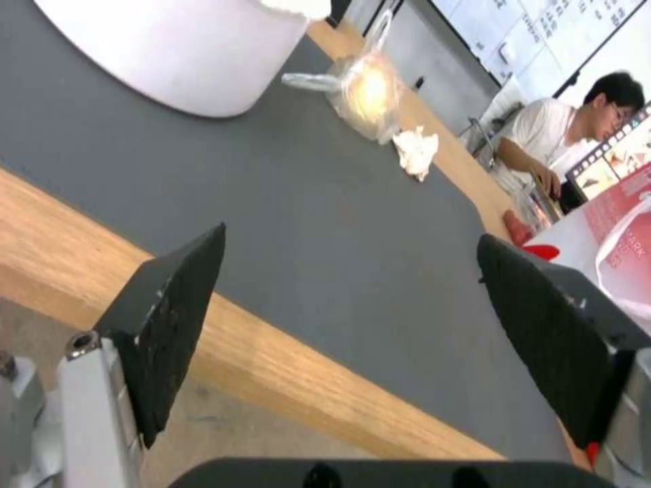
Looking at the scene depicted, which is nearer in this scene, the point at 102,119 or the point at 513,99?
the point at 102,119

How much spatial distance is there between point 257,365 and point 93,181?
0.113m

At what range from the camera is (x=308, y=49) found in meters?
0.452

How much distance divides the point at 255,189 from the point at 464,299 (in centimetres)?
27.2

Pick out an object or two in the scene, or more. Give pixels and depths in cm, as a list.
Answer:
- bowl wall [183,51]: 19.3 cm

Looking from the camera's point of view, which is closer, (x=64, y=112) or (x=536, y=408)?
(x=64, y=112)

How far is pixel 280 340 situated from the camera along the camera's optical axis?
201 millimetres

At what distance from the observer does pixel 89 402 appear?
0.064 meters

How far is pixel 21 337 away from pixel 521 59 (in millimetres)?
3481

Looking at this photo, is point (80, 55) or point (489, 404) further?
point (489, 404)

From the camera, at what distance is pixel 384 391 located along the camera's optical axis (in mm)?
236

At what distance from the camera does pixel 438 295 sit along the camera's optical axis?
353 mm

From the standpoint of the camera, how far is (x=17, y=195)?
0.478 feet

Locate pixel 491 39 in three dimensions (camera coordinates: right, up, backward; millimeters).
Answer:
(1395, 1308, -2747)

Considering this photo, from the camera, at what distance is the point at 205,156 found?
229mm

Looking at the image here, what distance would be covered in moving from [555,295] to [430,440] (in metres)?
0.188

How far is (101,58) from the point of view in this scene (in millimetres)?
192

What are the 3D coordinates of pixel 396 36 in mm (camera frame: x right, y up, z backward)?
(639, 1417, -2941)
